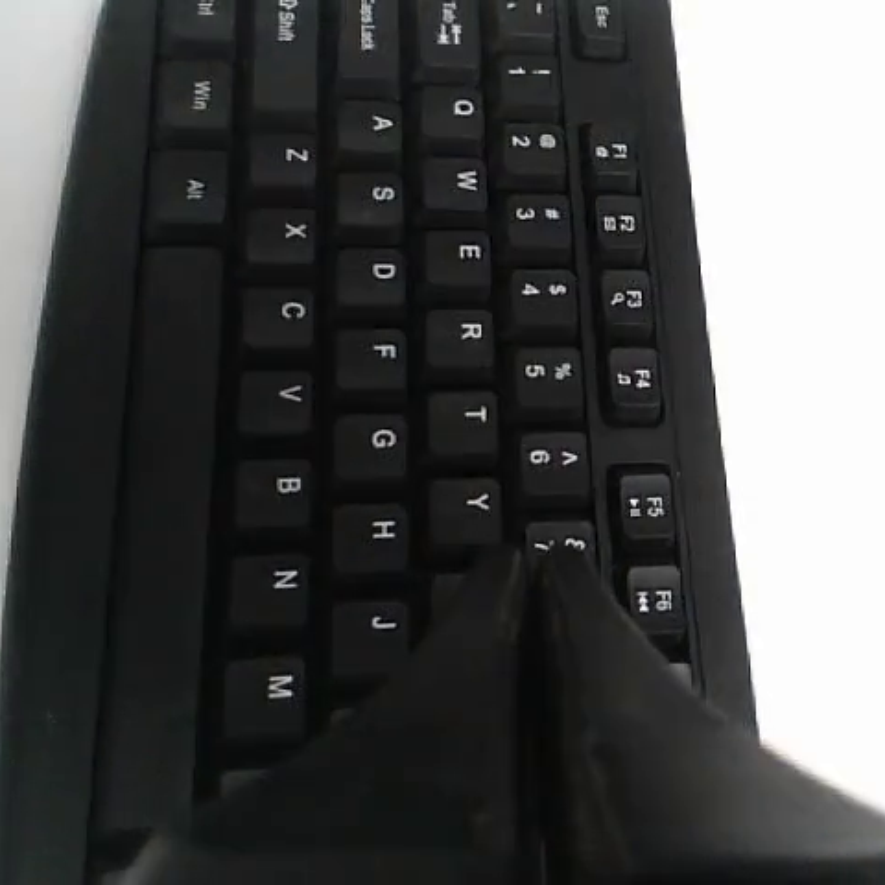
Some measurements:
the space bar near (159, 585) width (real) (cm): 1.7
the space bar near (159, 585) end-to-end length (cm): 11.2
